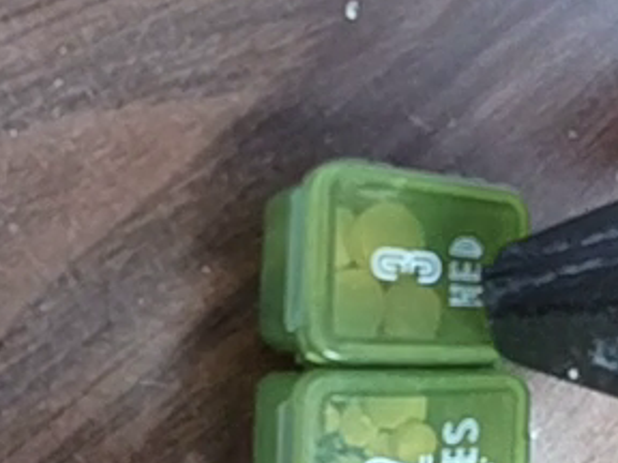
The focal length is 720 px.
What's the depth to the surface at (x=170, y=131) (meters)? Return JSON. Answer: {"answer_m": 0.117}
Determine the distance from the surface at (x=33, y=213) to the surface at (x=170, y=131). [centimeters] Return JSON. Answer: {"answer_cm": 2.6}
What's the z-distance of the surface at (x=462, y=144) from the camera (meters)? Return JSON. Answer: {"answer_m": 0.140}
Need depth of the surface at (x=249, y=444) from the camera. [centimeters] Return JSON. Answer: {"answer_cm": 11.5}
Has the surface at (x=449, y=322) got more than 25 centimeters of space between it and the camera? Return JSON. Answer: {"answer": false}
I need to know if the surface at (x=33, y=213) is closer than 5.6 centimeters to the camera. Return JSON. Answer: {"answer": false}
